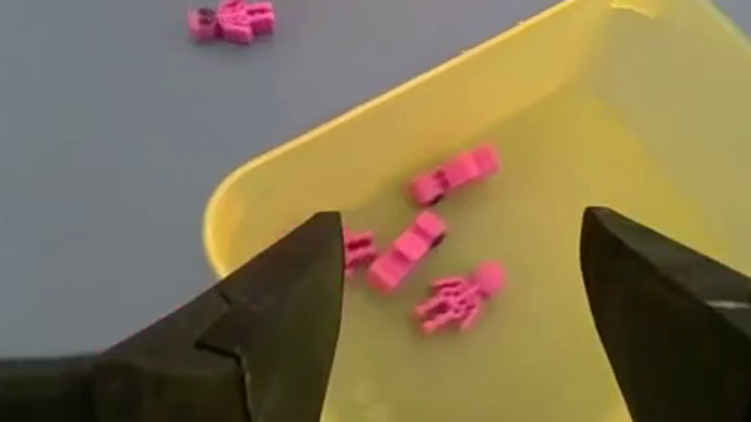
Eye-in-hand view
Only counting the approach direction, the yellow bin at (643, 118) is forward of the fingertip plane by 142mm.
In the photo, the yellow bin is found to the right of the gripper.
